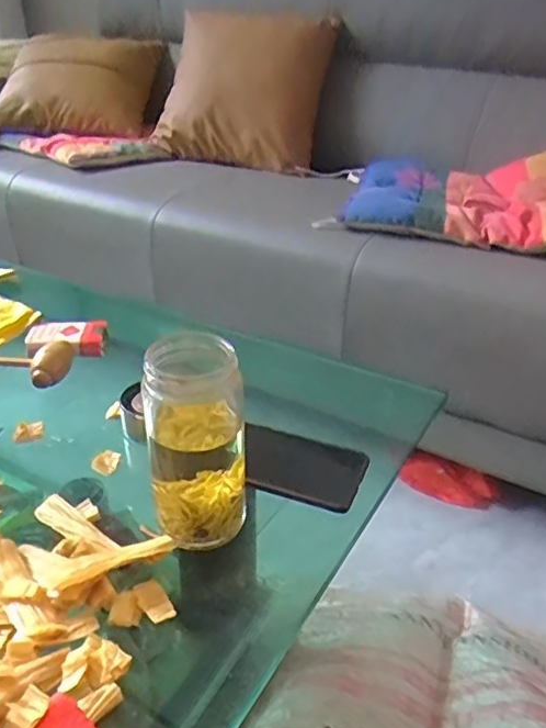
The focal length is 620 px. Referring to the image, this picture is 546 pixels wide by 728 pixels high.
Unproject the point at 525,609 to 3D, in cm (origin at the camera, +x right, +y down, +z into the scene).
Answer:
(39.9, 38.7, 97.8)

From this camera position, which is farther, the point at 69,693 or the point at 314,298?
the point at 314,298

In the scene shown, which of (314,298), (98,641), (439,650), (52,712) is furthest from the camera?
(314,298)

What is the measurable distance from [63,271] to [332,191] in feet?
1.89

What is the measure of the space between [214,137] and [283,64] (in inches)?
7.92

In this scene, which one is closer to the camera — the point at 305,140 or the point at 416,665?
the point at 416,665

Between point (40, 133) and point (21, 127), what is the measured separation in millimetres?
53

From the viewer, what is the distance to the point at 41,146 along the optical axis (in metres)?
1.36

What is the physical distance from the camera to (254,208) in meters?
1.22

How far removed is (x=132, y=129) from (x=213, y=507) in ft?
3.80

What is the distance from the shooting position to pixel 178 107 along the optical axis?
1366 mm

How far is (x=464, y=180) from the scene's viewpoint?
45.52 inches

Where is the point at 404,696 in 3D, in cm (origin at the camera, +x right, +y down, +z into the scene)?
(14.2, 35.9, 66.9)

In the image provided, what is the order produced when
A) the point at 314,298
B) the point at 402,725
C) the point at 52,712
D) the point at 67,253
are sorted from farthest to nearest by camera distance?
the point at 67,253 → the point at 314,298 → the point at 402,725 → the point at 52,712

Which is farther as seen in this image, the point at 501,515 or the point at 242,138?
the point at 242,138

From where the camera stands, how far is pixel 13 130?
1.45 m

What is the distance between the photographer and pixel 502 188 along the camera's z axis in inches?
47.68

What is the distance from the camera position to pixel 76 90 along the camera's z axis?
136.6 centimetres

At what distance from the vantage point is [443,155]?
1172 mm

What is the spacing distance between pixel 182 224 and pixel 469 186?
0.53 meters

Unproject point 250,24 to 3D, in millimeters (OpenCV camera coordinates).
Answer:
(-46, -691, 1281)

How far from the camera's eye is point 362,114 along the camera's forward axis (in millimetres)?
1275

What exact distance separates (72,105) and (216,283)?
1.967 ft
